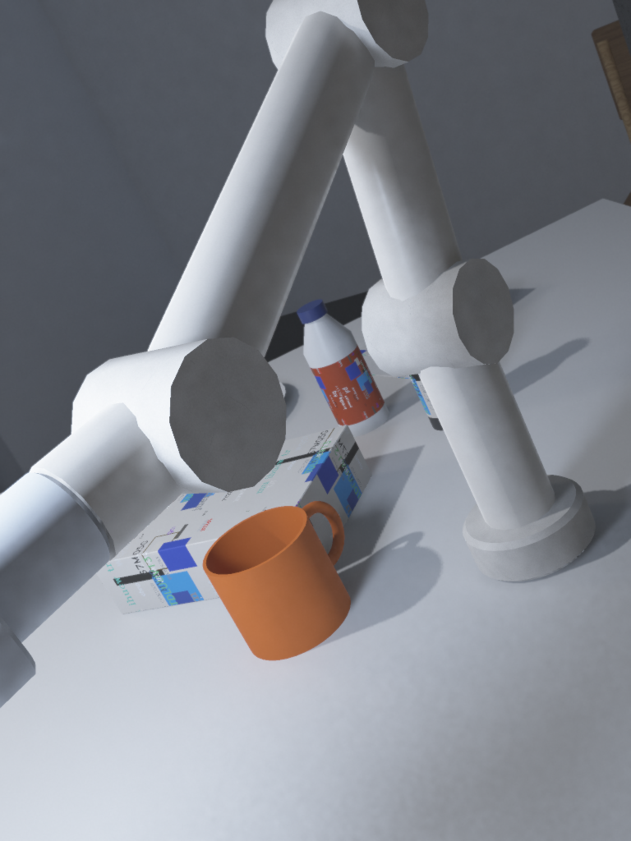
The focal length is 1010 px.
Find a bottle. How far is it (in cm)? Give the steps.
Position in the image: (341, 371)
Edges: (307, 303), (370, 431)
Span in the image = √((370 - 307)² + (431 - 303)²) = 143 px
Physical span ≈ 15.3 cm
Depth = focal length · physical span / span in the image = 1010 · 15.3 / 143 = 108.1 cm
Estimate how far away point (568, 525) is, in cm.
70.4
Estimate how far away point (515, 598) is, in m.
0.707
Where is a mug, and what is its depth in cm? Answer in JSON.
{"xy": [283, 585], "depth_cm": 74.5}
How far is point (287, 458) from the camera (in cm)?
95.6
